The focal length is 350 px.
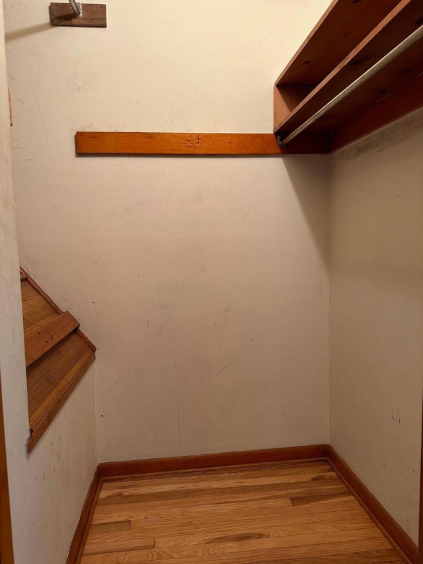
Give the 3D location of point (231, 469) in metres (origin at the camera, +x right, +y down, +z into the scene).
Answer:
(0.12, 1.11, 2.08)

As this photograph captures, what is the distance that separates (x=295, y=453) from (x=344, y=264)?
1.18m

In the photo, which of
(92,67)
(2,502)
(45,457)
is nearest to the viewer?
(2,502)

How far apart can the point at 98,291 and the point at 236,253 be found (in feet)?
2.67

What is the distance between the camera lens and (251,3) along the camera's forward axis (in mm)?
1934

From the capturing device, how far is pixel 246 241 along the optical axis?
205 centimetres

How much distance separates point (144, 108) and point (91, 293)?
1066 millimetres

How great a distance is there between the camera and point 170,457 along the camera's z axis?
208 cm

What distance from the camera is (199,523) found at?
1.66 m

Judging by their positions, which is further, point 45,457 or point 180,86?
point 180,86

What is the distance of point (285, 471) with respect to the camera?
6.72ft

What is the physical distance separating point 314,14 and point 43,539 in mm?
2721

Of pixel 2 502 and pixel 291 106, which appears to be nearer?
pixel 2 502

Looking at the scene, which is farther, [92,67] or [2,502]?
[92,67]

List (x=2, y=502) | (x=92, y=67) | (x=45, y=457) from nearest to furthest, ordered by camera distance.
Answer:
(x=2, y=502)
(x=45, y=457)
(x=92, y=67)

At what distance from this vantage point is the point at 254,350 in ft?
6.89

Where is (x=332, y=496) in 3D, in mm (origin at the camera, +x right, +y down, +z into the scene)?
(627, 1113, 1825)

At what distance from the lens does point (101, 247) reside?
6.45 ft

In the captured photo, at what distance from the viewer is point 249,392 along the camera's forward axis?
2111mm

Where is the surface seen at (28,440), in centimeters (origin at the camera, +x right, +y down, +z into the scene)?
(-52, 45, 100)

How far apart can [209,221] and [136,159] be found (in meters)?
0.53

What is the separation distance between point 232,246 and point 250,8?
4.29 feet

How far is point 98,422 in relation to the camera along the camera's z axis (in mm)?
2027
